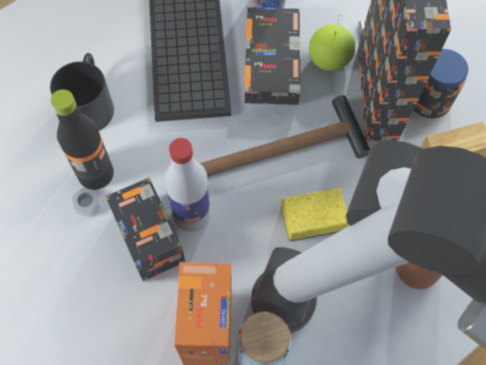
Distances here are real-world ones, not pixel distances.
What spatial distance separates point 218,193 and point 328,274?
385 millimetres

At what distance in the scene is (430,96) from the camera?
107.3cm

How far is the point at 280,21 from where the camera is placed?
45.90 inches

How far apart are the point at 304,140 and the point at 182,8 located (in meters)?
0.346

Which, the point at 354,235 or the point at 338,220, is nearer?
the point at 354,235

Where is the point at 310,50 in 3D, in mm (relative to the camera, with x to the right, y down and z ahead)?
(117, -227, 1136)

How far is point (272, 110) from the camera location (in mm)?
1138

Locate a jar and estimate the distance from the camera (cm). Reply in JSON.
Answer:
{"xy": [443, 85], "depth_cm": 104.1}

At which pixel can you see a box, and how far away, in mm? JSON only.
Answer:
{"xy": [203, 313], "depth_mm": 831}

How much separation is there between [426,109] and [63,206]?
0.619m

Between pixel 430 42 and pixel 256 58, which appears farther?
pixel 256 58

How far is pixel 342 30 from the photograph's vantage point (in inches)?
44.09

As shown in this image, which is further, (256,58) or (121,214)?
(256,58)

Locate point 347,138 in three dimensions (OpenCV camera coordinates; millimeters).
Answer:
(175, -74, 1106)

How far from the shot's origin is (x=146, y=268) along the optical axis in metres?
0.968

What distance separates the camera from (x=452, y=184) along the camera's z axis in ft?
1.693

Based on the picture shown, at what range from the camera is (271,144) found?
1082mm

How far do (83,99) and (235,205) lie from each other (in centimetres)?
32.7

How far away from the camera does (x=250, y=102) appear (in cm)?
113.8
